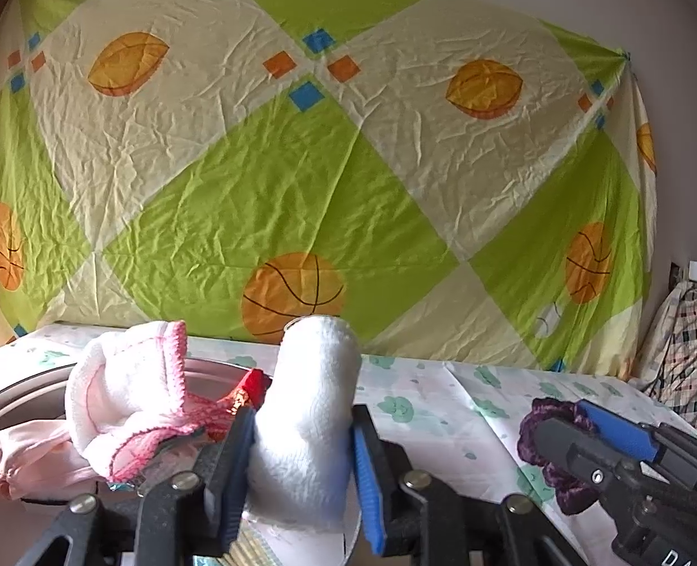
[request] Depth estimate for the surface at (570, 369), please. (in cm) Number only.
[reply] 57.8
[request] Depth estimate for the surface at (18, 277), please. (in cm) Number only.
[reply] 40.3
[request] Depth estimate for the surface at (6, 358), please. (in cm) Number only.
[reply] 29.0
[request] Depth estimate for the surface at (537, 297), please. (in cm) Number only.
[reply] 55.1
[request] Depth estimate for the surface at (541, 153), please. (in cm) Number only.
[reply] 48.8
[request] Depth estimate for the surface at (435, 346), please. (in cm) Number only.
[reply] 55.0
